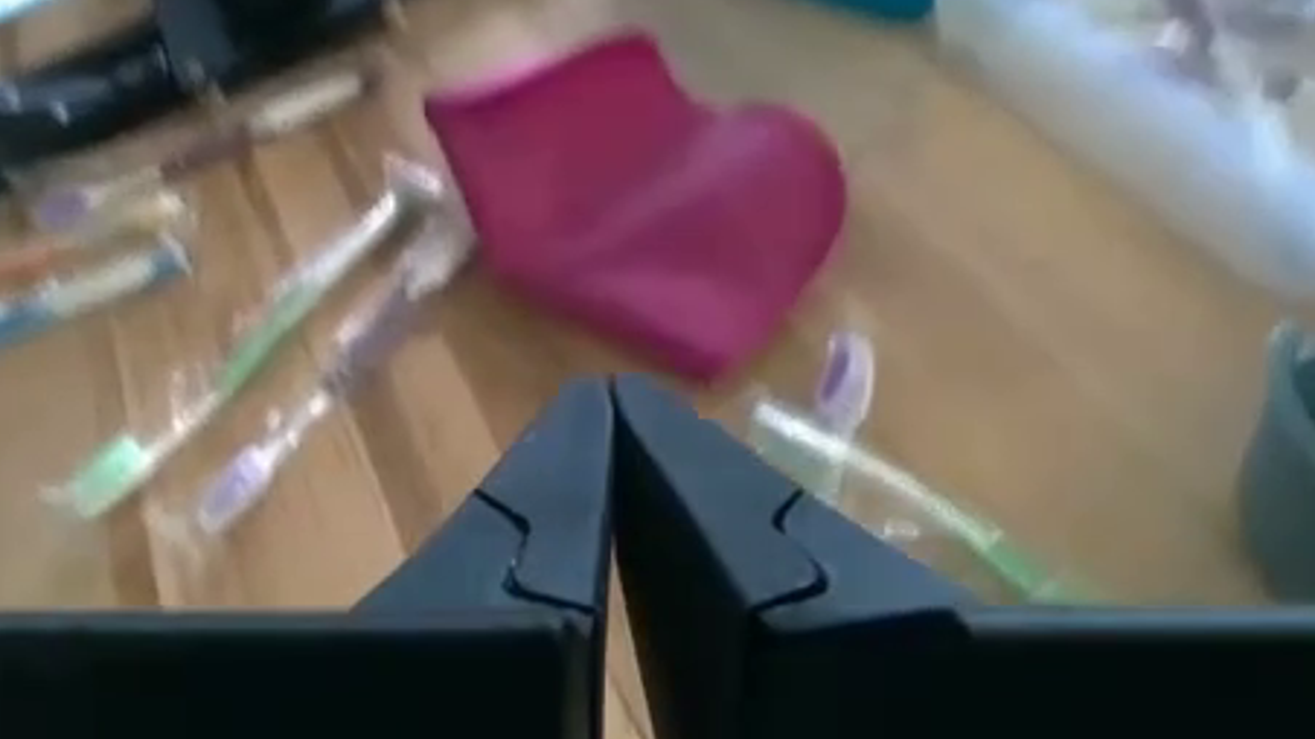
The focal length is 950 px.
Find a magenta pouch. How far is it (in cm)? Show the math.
Location: (641, 202)
Edges: (440, 92), (809, 283)
Apparent span = √((809 − 440)² + (283 − 92)²) = 416 px
True span ≈ 17.0 cm
Depth = focal length × true span ÷ apparent span = 950 × 17.0 ÷ 416 = 38.8 cm
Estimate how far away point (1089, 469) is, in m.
0.284
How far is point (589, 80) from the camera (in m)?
0.399
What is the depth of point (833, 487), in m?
0.292
